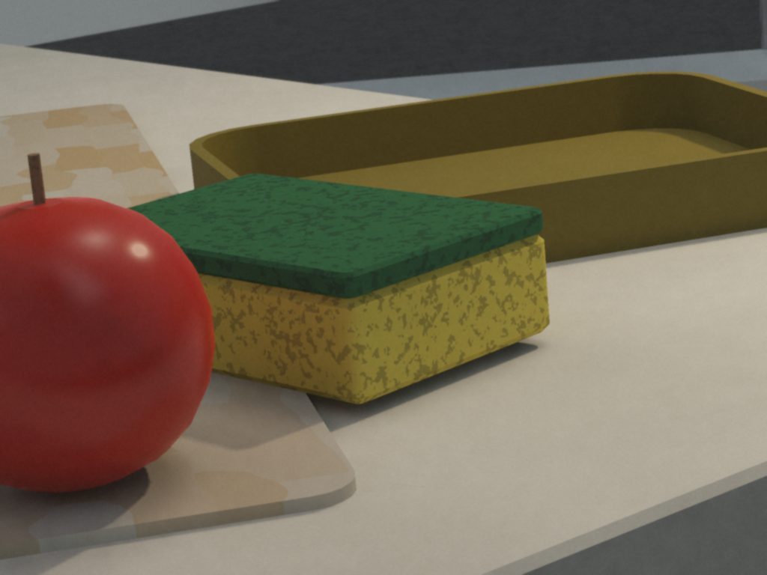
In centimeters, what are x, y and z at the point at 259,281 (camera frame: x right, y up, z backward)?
(-2.8, 0.1, -49.4)

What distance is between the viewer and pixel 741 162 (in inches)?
24.11

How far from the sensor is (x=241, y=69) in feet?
16.32

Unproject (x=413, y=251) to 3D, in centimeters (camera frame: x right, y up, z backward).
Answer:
(0.7, 0.8, -48.8)

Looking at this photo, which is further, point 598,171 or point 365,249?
point 598,171

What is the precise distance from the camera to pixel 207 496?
435 millimetres

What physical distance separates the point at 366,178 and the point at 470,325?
0.726 ft

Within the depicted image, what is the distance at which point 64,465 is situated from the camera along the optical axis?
423 millimetres

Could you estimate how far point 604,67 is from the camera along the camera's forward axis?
7.176 feet

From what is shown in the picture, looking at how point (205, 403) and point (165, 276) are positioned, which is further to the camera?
point (205, 403)

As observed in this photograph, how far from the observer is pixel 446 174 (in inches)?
28.15

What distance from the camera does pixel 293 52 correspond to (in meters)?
5.17

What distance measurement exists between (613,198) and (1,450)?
9.29 inches

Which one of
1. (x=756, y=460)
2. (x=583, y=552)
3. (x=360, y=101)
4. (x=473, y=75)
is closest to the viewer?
(x=583, y=552)

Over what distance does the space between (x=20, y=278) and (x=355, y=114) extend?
32.5cm

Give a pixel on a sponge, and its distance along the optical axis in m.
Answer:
(356, 280), 0.475 m

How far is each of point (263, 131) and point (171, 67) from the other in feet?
1.00

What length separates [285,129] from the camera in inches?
28.53
